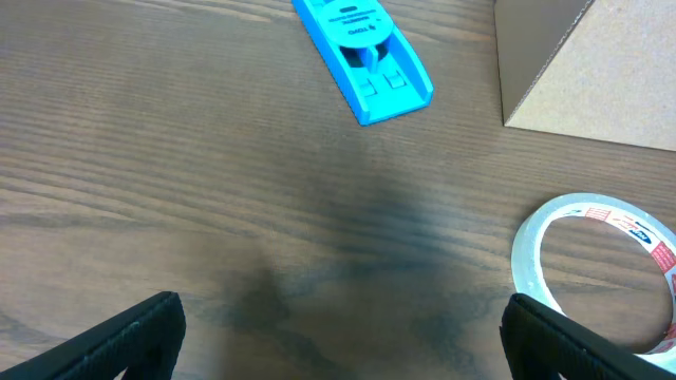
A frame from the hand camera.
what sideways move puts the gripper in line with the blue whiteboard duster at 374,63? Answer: right 0.023m
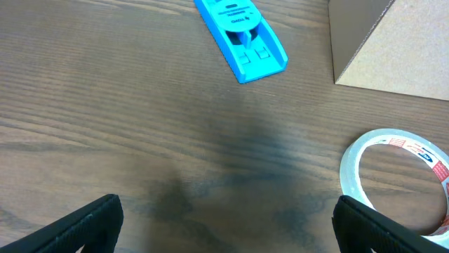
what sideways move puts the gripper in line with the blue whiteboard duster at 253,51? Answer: right 0.029m
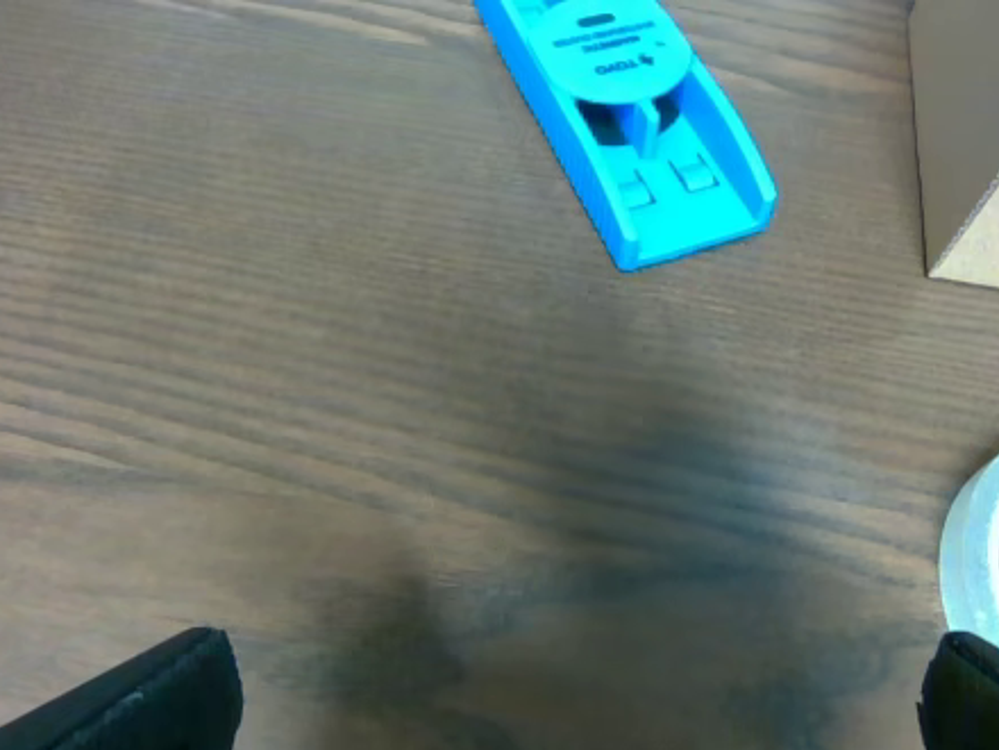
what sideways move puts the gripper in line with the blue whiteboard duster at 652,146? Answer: right 0.025m
